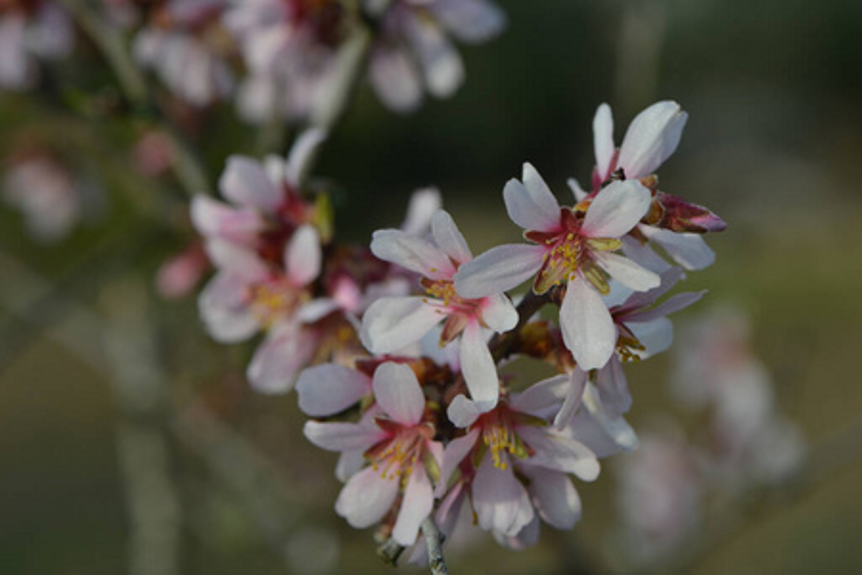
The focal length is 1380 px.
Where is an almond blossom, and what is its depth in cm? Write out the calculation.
Position in the image: (567, 259)
Endpoints: (504, 188), (615, 342)
Size in the image = √((615 - 504)² + (342 - 188)²) = 190 px
True size ≈ 3.8 cm
Depth = focal length · true size / size in the image = 1380 · 3.8 / 190 = 27.6 cm
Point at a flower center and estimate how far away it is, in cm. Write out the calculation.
Position in the image: (571, 253)
Endpoints: (527, 238), (621, 244)
Size in the image = √((621 - 527)² + (244 - 238)²) = 94 px
True size ≈ 1.9 cm
Depth = focal length · true size / size in the image = 1380 · 1.9 / 94 = 27.9 cm
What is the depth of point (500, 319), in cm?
27.9
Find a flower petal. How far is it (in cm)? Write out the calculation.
Position in the image: (499, 269)
Endpoints: (456, 286), (544, 252)
Size in the image = √((544 - 456)² + (286 - 252)²) = 94 px
True size ≈ 1.9 cm
Depth = focal length · true size / size in the image = 1380 · 1.9 / 94 = 27.9 cm
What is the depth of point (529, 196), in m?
0.278
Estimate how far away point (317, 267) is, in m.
0.357
